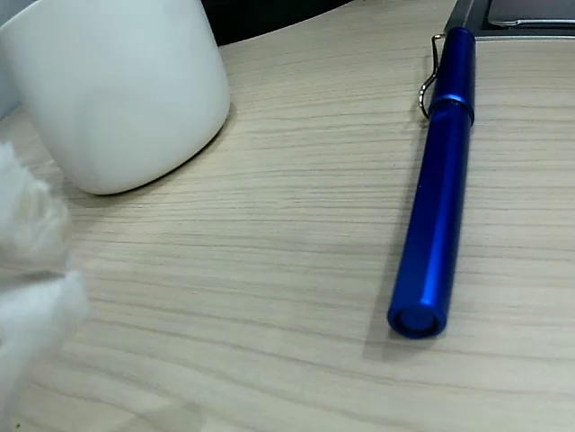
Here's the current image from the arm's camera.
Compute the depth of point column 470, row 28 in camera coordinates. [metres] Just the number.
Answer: 0.214
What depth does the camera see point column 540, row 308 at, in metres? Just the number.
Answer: 0.092
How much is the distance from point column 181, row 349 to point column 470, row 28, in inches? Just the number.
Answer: 7.2
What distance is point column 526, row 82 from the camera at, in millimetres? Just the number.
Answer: 160
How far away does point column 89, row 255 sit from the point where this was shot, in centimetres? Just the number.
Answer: 16.6
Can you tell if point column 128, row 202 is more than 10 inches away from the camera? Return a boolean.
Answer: False
